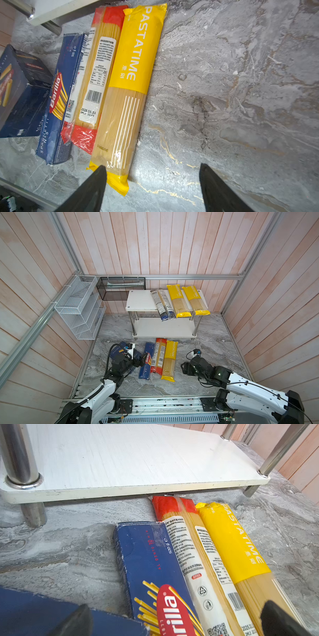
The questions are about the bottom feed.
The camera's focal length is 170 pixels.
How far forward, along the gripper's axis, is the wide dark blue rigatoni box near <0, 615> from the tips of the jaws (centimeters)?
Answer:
1.1cm
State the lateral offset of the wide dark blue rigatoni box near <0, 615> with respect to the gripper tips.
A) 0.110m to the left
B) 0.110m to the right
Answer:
A
